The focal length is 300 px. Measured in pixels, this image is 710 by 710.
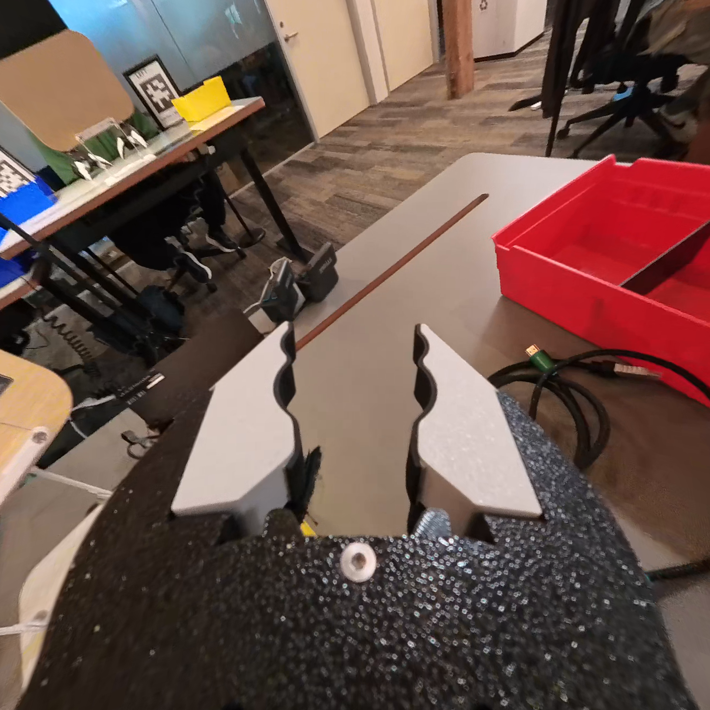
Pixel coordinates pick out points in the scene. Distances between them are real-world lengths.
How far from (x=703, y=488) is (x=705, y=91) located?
2.18m

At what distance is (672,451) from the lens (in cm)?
27.8

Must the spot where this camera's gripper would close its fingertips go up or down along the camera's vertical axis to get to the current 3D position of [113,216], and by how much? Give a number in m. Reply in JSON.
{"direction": "up", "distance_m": 0.572}

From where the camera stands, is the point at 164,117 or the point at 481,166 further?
the point at 164,117

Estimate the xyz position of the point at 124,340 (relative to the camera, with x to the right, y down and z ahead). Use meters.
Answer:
(-1.367, -0.084, 1.763)

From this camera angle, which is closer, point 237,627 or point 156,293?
point 237,627

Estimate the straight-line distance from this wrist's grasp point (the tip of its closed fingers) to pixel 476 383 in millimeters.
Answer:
73

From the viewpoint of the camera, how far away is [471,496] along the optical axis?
6.4cm

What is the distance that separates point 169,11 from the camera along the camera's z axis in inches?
98.37

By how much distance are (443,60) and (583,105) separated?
9.771 feet

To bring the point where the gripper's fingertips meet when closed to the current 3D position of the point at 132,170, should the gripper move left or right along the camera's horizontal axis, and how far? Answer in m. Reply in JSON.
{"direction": "left", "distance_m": 0.903}

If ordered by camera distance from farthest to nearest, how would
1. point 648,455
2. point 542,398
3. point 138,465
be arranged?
point 542,398 → point 648,455 → point 138,465

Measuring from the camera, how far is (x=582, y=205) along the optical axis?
1.398ft

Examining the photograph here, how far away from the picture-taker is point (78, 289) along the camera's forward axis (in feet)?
9.89

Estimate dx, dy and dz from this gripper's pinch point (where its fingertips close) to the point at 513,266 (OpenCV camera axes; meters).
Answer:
(0.204, -0.098, 0.232)

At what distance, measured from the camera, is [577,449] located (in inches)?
11.59

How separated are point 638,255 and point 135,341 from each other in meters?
2.20

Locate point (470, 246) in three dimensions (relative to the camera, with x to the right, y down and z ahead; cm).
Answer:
(21.0, -19.8, 54.2)

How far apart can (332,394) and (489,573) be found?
0.40 meters

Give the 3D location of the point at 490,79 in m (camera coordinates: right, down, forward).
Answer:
(1.388, -2.812, 3.043)

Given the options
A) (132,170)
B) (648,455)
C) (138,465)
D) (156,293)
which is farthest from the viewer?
(156,293)

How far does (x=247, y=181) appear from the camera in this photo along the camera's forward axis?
137.70 inches

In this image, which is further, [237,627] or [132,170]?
[132,170]

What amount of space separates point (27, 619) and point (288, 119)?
14.143 ft

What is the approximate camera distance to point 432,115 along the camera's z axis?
298.8 cm

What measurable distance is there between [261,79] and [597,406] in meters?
4.22

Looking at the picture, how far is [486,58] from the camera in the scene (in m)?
3.50
